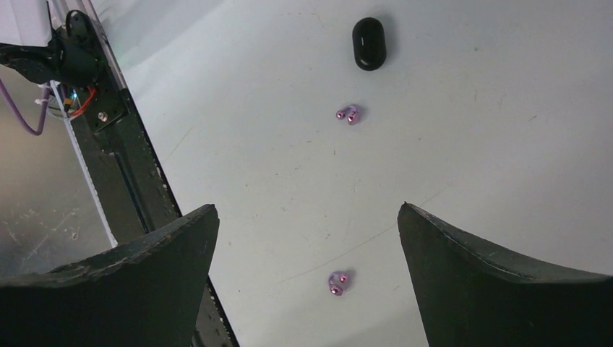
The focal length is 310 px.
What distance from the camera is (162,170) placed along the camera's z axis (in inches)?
18.65

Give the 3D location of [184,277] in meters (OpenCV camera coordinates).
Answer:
(-0.044, 0.036, 0.109)

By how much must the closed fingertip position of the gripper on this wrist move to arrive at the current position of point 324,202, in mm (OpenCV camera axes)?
(20, 19, 261)

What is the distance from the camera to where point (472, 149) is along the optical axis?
1.216 ft

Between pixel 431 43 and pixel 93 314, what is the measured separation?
16.71 inches

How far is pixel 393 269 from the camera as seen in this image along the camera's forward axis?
15.23 inches

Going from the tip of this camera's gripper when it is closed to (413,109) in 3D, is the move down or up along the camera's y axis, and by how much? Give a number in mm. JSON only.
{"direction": "up", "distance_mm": 99}

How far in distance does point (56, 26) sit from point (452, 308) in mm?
712

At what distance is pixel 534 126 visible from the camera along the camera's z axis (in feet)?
1.169

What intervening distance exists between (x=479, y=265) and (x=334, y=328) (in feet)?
1.206

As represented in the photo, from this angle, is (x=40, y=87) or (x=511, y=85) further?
(x=40, y=87)

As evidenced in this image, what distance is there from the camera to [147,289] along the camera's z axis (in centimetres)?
8.4

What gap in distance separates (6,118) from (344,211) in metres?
0.618

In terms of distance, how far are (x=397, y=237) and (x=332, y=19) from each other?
0.983 ft

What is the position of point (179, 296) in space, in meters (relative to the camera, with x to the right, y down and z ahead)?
(-0.044, 0.041, 0.104)

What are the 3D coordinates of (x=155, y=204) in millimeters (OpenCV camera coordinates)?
(-232, 46, 469)

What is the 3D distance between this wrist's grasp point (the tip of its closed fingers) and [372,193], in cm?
26.0

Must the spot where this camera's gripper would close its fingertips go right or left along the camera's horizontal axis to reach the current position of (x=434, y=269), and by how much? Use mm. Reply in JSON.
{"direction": "right", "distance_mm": 44}

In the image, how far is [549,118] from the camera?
35.3 cm

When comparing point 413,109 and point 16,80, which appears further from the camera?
point 16,80

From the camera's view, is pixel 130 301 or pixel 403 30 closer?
pixel 130 301

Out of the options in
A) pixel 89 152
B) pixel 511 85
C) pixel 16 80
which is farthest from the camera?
pixel 16 80

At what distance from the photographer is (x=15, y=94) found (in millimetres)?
544

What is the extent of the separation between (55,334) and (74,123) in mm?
578

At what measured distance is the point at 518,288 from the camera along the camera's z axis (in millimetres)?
64

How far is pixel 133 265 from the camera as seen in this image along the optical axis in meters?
0.078

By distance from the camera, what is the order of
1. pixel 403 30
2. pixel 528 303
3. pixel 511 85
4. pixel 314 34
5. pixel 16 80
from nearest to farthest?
pixel 528 303, pixel 511 85, pixel 403 30, pixel 314 34, pixel 16 80
